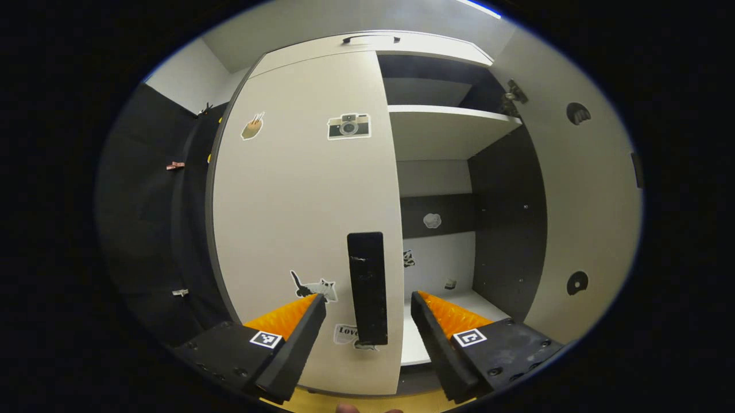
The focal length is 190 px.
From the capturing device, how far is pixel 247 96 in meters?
0.21

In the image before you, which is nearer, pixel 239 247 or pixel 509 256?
pixel 239 247

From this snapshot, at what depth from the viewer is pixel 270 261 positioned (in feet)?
0.63

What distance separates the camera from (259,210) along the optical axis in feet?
0.64

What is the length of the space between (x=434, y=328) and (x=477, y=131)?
37.1 cm

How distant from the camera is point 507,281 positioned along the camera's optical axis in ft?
0.98

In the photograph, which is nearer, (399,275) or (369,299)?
(369,299)

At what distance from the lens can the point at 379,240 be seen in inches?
6.07

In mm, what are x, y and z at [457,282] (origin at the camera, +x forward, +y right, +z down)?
(505, 273, 261)

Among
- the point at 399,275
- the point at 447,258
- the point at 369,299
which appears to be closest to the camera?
the point at 369,299

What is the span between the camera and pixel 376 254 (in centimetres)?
15.3

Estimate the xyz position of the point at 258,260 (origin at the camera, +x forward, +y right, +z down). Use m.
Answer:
(0.193, -0.141, 0.071)

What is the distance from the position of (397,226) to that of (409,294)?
0.43 metres

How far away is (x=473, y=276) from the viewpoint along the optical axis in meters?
0.49

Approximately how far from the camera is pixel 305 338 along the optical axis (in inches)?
3.24

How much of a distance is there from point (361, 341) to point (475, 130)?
42.3cm

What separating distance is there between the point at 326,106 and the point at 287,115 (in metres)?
0.05

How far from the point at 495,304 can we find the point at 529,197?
31.2 cm

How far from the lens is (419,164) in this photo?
52.1cm

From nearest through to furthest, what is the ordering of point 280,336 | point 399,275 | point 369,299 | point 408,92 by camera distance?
point 280,336
point 369,299
point 399,275
point 408,92

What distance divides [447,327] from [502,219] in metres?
0.36

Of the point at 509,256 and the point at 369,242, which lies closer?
the point at 369,242

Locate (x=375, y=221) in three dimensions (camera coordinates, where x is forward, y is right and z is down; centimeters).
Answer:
(19.2, 0.4, 1.3)
